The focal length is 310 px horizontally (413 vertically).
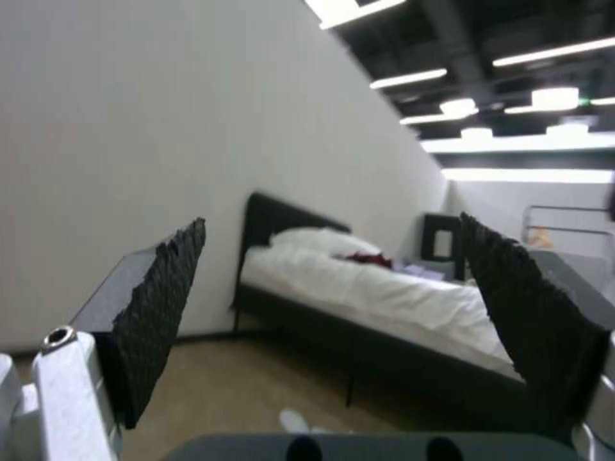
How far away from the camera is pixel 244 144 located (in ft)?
7.06

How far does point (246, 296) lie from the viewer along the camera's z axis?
2.14m

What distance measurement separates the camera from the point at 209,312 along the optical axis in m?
2.06

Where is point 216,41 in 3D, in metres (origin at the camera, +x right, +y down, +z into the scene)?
(-0.567, -0.872, 1.931)

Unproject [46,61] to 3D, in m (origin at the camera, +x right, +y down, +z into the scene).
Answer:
(-1.113, -0.535, 1.325)

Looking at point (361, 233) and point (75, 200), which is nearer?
point (75, 200)

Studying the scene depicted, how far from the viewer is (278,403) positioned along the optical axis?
1482 mm

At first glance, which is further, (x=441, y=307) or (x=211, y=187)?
(x=211, y=187)

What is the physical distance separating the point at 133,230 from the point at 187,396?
735 millimetres

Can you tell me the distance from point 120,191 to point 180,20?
794 mm

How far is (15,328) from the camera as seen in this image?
1.32 meters

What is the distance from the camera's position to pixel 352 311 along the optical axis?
160.3 centimetres

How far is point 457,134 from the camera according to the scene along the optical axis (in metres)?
6.86

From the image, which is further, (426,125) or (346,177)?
(426,125)

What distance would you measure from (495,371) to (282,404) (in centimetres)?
91.1

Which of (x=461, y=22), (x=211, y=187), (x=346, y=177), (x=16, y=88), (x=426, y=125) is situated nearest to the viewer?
(x=16, y=88)

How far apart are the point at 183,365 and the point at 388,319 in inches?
42.58

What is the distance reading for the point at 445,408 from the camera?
132.3 cm

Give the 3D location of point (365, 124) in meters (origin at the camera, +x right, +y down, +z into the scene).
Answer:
(0.602, -0.833, 3.319)

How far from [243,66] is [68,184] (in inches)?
45.64

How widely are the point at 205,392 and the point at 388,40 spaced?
5319 millimetres

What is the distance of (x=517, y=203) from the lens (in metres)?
4.86

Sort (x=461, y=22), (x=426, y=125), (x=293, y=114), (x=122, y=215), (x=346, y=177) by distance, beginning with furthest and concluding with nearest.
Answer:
1. (x=426, y=125)
2. (x=461, y=22)
3. (x=346, y=177)
4. (x=293, y=114)
5. (x=122, y=215)
